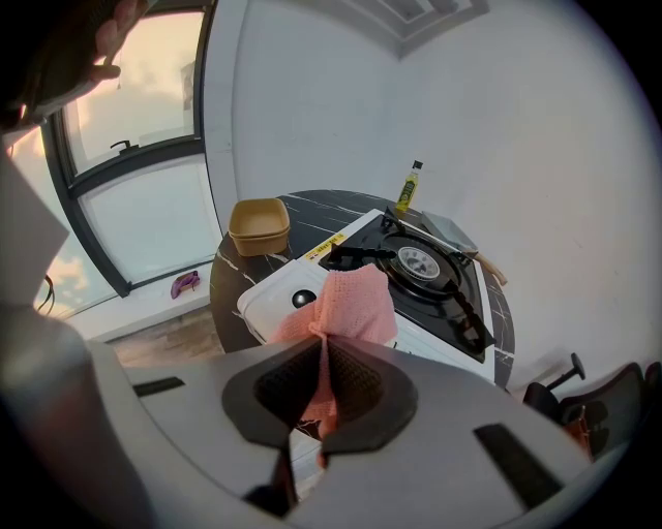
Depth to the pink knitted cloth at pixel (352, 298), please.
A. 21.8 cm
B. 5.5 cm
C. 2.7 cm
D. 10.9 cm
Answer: D
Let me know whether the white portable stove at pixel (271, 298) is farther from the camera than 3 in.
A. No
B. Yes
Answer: B
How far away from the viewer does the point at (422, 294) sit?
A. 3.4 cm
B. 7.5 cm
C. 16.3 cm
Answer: C
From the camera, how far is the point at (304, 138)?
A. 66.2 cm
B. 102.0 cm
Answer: A
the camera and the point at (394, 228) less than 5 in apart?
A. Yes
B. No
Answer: B
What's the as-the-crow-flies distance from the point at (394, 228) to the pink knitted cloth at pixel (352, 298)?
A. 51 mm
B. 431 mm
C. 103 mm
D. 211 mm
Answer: D
